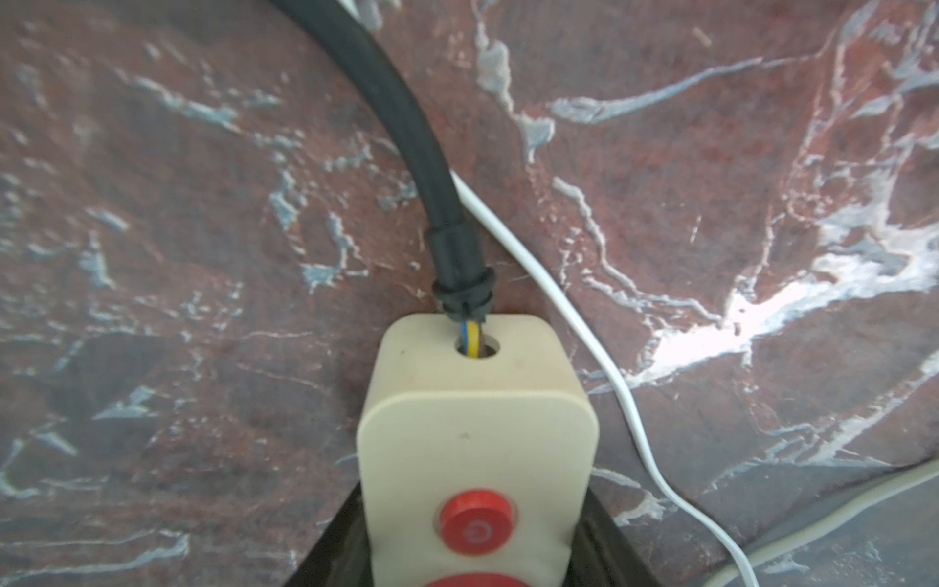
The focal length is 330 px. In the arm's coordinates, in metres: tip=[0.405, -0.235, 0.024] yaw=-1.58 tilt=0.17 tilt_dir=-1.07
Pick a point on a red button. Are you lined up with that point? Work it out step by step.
Red button: pixel (477, 522)
Where the gripper would land: (469, 478)
Gap right in the picture ≈ -0.001 m
Gap up in the picture ≈ 0.018 m (measured in the arm's xy plane; from this camera angle, the point appears below the landing spot)
Picture right, in the arm's axes = (cos(yaw), sin(yaw)) = (cos(-1.58), sin(-1.58)) = (-0.009, -1.000)
Picture up, in the arm's axes = (-sin(yaw), cos(yaw)) = (1.000, -0.009)
Move = gap right · picture right + gap up · picture up = -0.001 · (-0.009, -1.000) + 0.018 · (1.000, -0.009) = (0.018, 0.001) m
New position = tip + move = (0.405, -0.235) + (0.018, 0.001) = (0.423, -0.234) m
Distance to move = √(0.018² + 0.001²) = 0.018 m
Lined up (within 0.02 m)? 0.018 < 0.02, so yes
